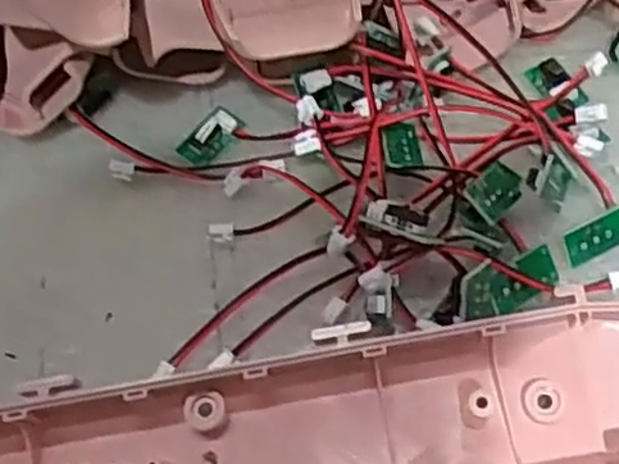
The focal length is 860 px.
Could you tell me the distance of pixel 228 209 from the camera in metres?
0.331

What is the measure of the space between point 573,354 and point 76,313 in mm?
176

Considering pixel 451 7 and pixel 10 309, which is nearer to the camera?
pixel 10 309

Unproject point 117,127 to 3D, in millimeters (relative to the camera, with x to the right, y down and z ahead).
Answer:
(-79, -43, 361)

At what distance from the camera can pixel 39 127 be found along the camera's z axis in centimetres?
36.1

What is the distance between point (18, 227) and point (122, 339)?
72 millimetres

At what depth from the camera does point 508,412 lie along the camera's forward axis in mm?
268

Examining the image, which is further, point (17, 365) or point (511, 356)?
point (17, 365)

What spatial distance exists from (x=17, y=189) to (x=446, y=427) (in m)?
0.198

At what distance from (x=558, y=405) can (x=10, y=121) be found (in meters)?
0.243

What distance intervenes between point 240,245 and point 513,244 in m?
0.100

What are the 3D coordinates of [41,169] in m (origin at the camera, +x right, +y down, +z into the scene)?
(-0.109, -0.025, 0.357)

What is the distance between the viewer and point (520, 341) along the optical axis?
27.4 cm

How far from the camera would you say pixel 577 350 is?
0.880ft

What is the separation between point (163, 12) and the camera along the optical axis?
32.4 centimetres

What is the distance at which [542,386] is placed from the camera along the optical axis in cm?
26.8

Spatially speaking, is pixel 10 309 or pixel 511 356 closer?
pixel 511 356

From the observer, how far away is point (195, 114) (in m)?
0.368

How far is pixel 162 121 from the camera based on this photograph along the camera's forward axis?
0.365m

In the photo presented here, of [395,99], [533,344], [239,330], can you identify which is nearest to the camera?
[533,344]

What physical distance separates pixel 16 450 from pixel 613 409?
0.607ft

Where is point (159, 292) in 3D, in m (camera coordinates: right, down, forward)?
(-0.055, 0.022, 0.318)

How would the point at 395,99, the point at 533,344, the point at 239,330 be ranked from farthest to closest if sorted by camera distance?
the point at 395,99, the point at 239,330, the point at 533,344
